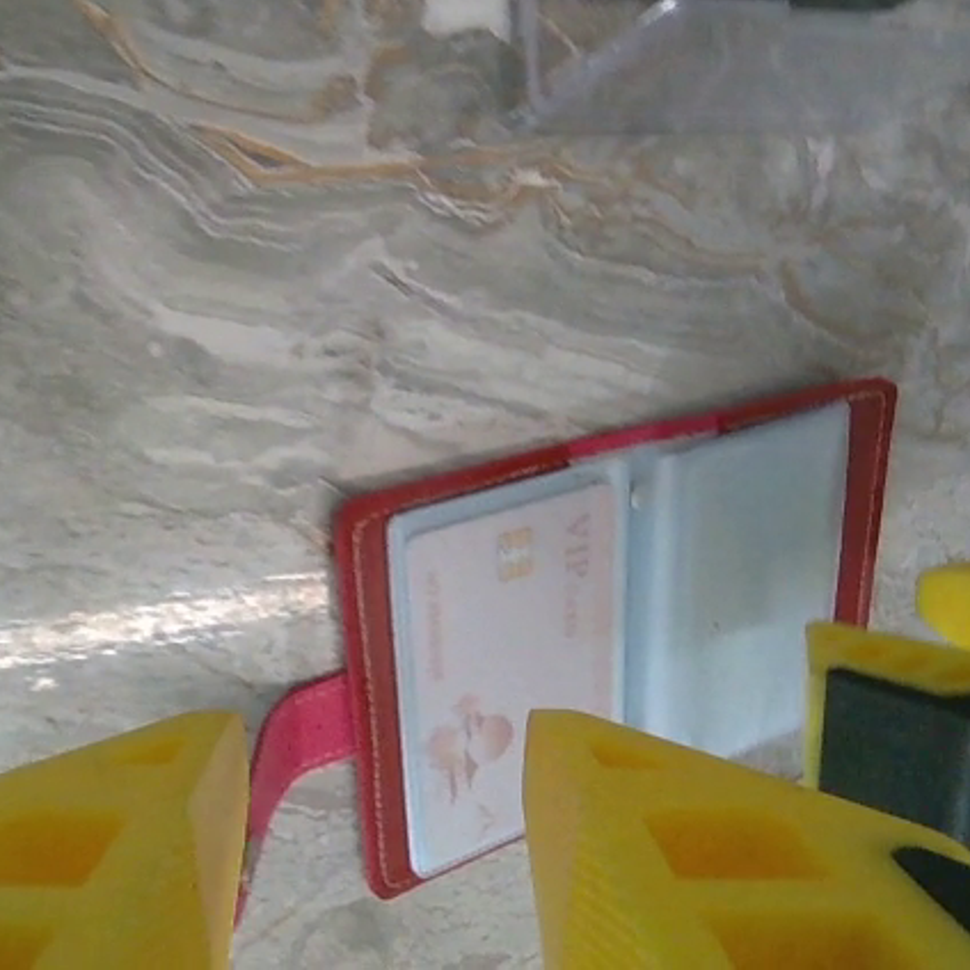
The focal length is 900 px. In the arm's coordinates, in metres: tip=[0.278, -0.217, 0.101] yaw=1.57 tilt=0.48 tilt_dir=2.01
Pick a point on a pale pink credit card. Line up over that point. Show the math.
Pale pink credit card: at (509, 650)
Going straight down, the gripper lands at: (184, 502)
Gap right in the image ≈ 0.071 m
Gap up in the image ≈ -0.045 m
Image right, in the arm's axes = (cos(yaw), sin(yaw)) = (cos(1.57), sin(1.57)) = (0.001, 1.000)
Image up, in the arm's axes = (-sin(yaw), cos(yaw)) = (-1.000, 0.001)
Move = gap right × image right + gap up × image up = 0.071 × (0.001, 1.000) + (-0.045) × (-1.000, 0.001) = (0.045, 0.071) m
Goal = tip + move = (0.278, -0.217) + (0.045, 0.071) = (0.323, -0.146) m
Distance to move = √(0.045² + 0.071²) = 0.084 m
Lined up already (within 0.02 m)? 0.084 ≥ 0.02, so no
